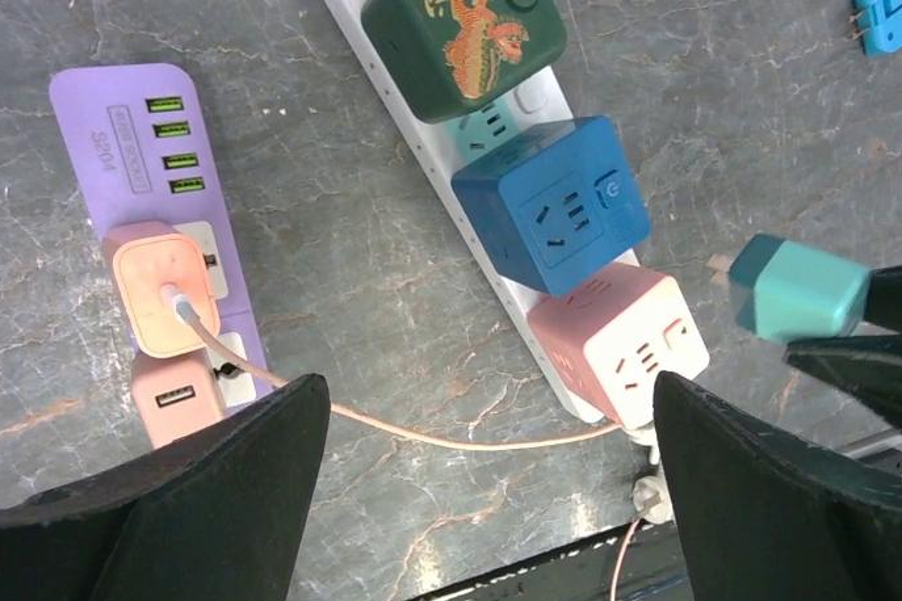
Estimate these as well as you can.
Told to pick the object farther left in the photo, which should the robot choose: the teal plug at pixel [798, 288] or the blue cube at pixel [546, 193]?
the blue cube
If the arm jogs its gripper a bit to the left in the camera image, does that move it toward or away from the teal plug?
away from
